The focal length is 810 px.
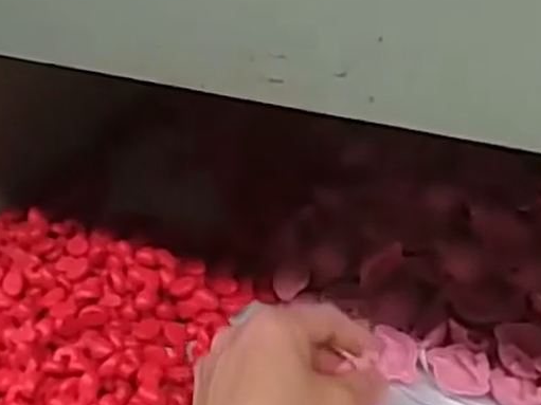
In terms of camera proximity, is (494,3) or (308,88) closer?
(494,3)

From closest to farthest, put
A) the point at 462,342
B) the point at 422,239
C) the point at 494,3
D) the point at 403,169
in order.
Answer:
the point at 494,3
the point at 462,342
the point at 422,239
the point at 403,169

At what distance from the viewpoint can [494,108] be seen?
0.27 m

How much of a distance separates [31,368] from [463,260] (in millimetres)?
265

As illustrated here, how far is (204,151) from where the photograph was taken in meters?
0.64

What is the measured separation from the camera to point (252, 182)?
0.62m

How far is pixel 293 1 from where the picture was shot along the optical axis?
28.5 centimetres

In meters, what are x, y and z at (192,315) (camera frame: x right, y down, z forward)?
(-0.049, 0.070, 0.496)

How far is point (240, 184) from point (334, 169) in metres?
0.07

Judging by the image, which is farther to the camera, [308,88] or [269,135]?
[269,135]

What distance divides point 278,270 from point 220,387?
0.607ft

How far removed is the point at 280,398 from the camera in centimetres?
33.4

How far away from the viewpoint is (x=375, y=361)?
0.41 meters

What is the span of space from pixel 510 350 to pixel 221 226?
0.691 feet

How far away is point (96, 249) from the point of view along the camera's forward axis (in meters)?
0.51

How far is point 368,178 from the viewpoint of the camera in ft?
1.94

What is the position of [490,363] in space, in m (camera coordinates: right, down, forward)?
(0.120, 0.089, 0.460)

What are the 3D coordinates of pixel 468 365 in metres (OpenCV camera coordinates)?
(0.109, 0.091, 0.462)

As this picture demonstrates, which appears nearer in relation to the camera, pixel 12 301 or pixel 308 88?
pixel 308 88

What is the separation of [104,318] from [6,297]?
0.07 m

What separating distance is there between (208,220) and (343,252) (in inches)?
4.21

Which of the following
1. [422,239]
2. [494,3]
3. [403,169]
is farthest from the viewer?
[403,169]

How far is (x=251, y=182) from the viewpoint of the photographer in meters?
0.62
